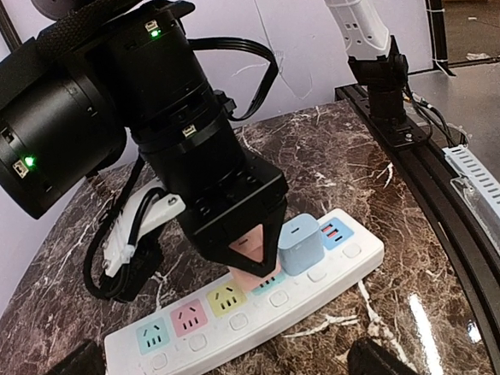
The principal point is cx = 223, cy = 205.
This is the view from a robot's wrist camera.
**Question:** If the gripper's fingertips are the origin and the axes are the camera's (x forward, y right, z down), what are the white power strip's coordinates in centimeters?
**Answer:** (15.8, -4.6, 7.5)

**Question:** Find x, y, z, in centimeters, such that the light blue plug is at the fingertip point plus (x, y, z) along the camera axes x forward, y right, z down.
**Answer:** (15.0, 6.3, -2.3)

